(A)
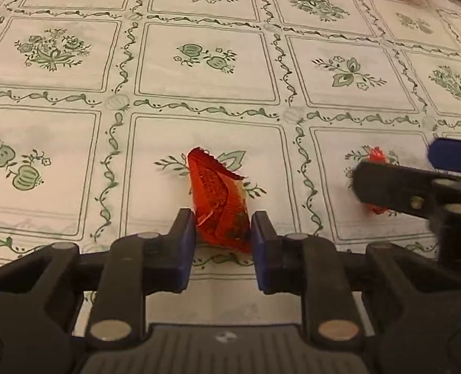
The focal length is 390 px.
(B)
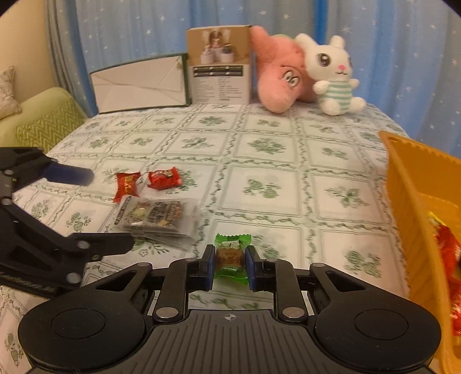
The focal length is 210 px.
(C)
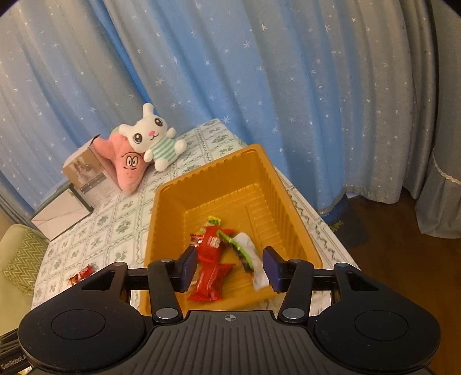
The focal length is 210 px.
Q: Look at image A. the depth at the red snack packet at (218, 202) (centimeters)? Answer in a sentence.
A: Seen from the camera, the red snack packet at (218, 202) lies at a depth of 15.4 centimeters.
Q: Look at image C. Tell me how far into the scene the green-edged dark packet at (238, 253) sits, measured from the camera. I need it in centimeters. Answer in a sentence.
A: In camera coordinates, the green-edged dark packet at (238, 253) has a depth of 27.2 centimeters.
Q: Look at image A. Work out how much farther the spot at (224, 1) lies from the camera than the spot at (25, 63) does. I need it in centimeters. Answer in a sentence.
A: The depth of the spot at (224, 1) minus the depth of the spot at (25, 63) comes out to 7.0 centimeters.
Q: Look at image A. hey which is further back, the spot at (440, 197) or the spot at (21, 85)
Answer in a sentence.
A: Comparing the spot at (21, 85) and the spot at (440, 197), the more distant object is the spot at (21, 85).
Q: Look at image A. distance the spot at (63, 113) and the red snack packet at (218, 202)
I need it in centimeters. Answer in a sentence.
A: The vector from the spot at (63, 113) to the red snack packet at (218, 202) has a length of 10.4 centimeters.
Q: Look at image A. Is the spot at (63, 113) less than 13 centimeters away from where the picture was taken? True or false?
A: false
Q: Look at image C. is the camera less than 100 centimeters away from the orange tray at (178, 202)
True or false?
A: true
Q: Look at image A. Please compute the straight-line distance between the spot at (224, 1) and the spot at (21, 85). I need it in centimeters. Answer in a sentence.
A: As the crow flies, the spot at (224, 1) to the spot at (21, 85) is 16.7 centimeters.
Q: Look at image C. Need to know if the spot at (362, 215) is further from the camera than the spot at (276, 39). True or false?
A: true
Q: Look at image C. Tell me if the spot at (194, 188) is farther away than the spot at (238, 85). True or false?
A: false
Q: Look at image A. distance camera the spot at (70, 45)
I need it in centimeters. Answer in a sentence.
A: The spot at (70, 45) sits 22.3 centimeters from the camera.
